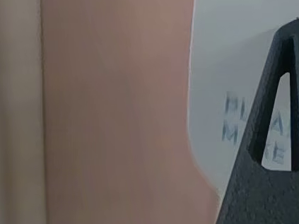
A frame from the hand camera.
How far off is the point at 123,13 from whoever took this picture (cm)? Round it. 39 cm
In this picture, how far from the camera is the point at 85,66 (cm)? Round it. 46 cm
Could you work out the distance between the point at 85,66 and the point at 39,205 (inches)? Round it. 9 in
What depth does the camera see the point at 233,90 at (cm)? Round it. 14 cm
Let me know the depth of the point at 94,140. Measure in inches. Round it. 19 in
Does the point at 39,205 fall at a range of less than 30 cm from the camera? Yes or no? No
